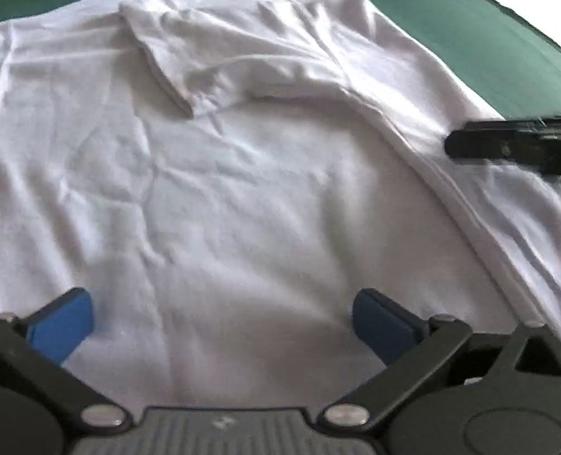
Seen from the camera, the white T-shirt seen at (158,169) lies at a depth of 0.20 meters.
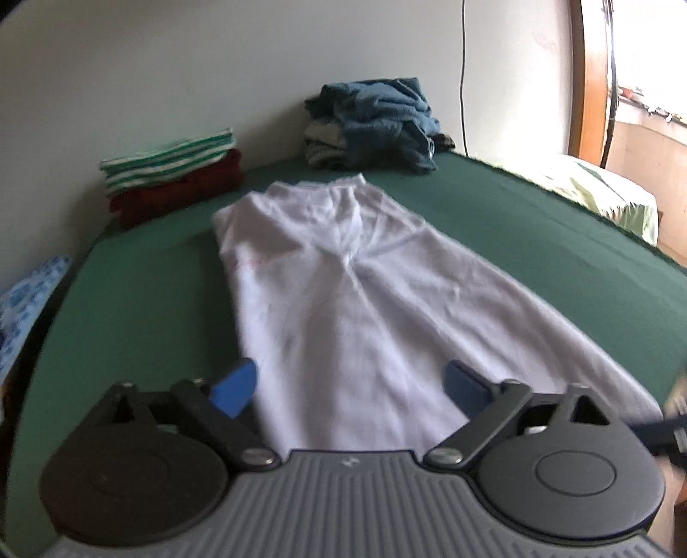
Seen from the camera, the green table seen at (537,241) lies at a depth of 0.33 meters.
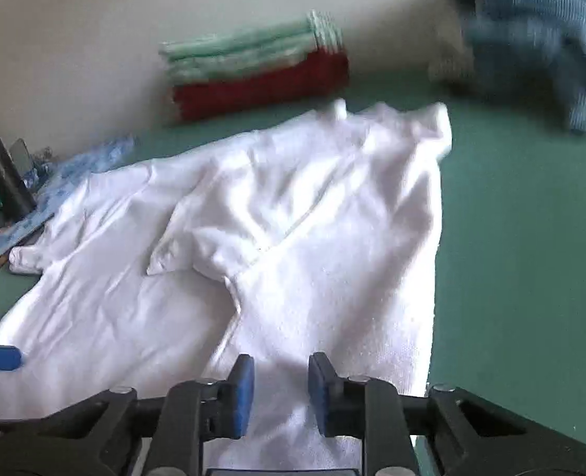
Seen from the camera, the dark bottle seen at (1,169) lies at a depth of 0.55 meters.
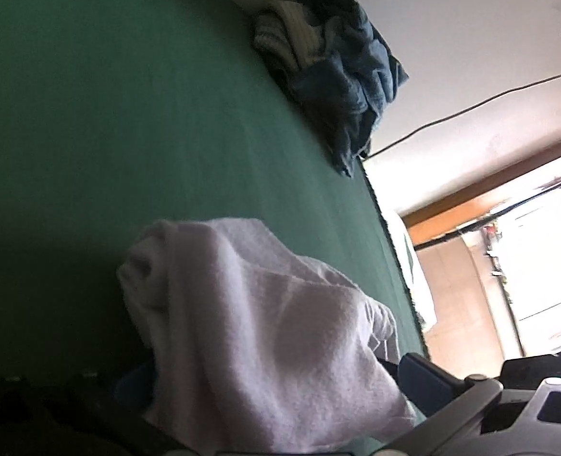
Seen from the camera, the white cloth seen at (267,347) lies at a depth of 0.12 meters.
